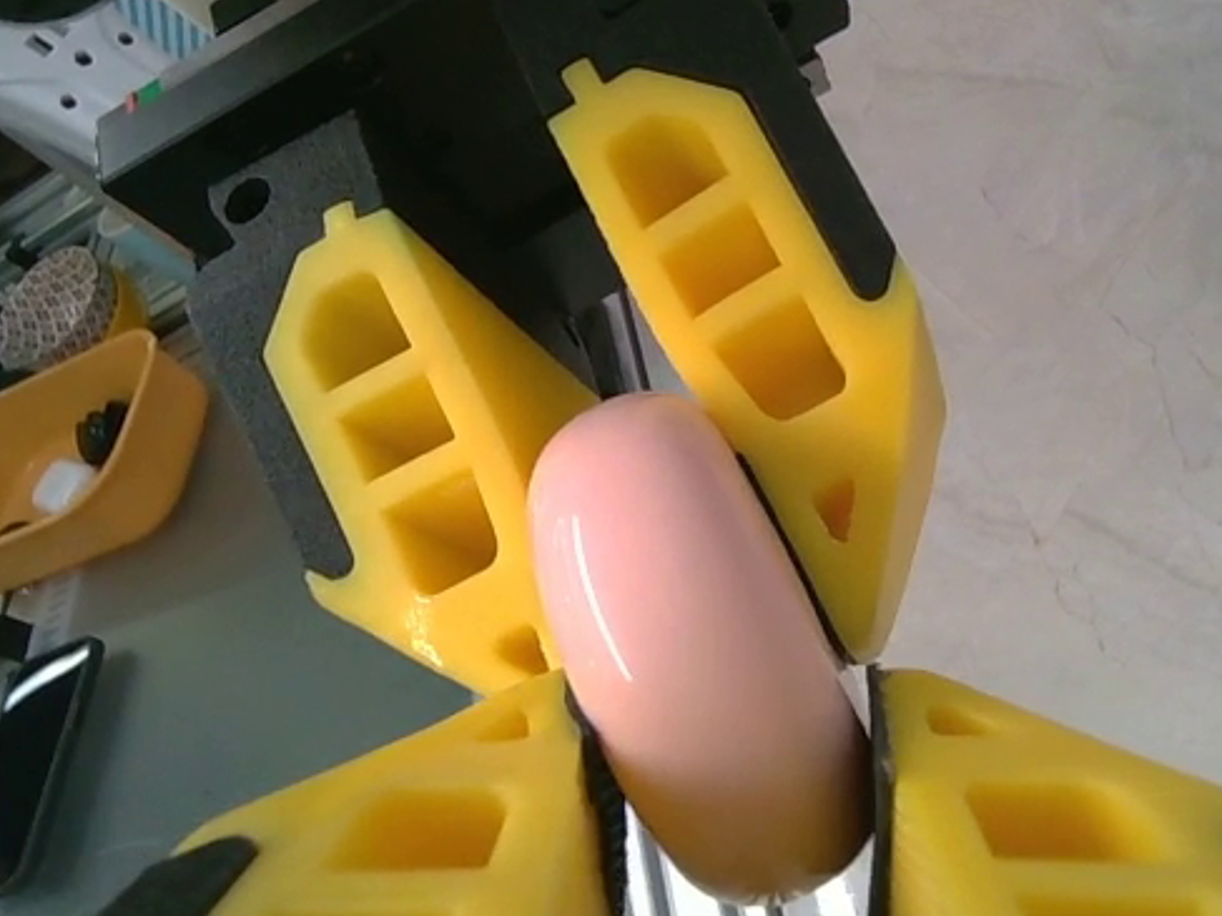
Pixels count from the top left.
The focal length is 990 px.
> Can the hand, opened 4 cm, get around the case? Answer yes or no.
yes
> Could you tell me how far apart the phone at pixel (x=8, y=756) and the case at pixel (x=698, y=631) really are, in cm?
72.7
> Looking at this picture, how long is the case, in cm?
4.3
> Which is further off, the phone or the yellow bowl?
yellow bowl
> Estimate how far from the lens the case is. [cm]
7.6
